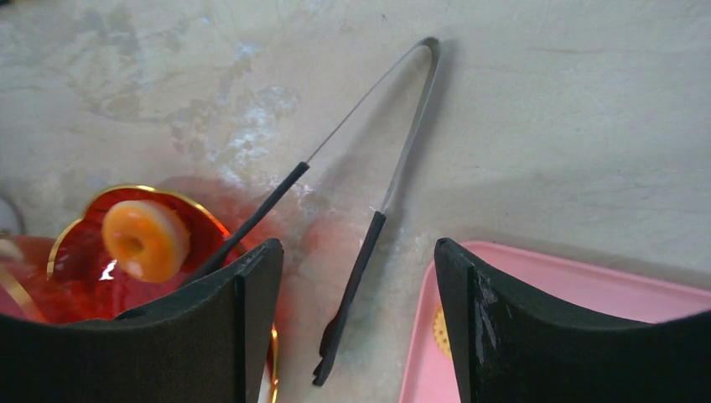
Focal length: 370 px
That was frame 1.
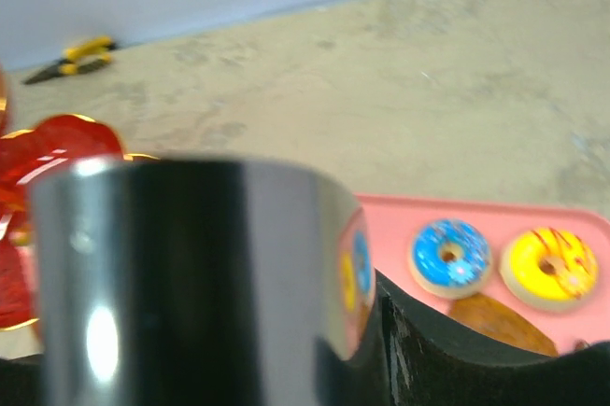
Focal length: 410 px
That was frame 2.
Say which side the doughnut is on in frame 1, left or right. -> left
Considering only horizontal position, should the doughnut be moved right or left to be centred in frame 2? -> left
